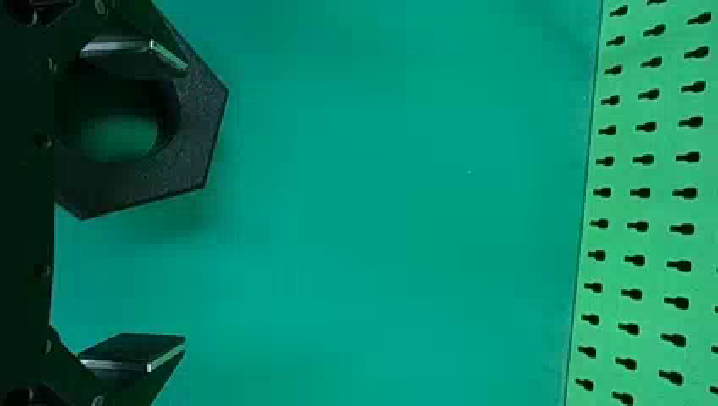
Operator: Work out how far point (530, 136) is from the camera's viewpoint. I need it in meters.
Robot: Roughly 0.530 m.
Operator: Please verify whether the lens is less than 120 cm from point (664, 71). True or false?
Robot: True.
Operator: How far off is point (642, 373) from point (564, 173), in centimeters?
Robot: Roughly 30.4 cm.
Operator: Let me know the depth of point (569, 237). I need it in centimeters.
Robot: Roughly 58.0 cm.
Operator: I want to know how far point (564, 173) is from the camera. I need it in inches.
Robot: Roughly 22.4 in.
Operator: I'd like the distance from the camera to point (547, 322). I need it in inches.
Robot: Roughly 22.2 in.
